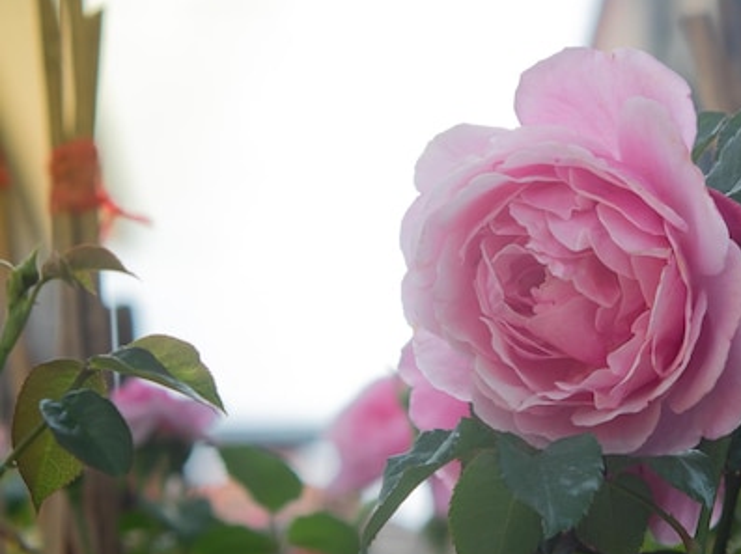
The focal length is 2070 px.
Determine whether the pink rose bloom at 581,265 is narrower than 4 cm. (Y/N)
N
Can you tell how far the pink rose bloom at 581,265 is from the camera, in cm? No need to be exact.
55 cm from the camera.
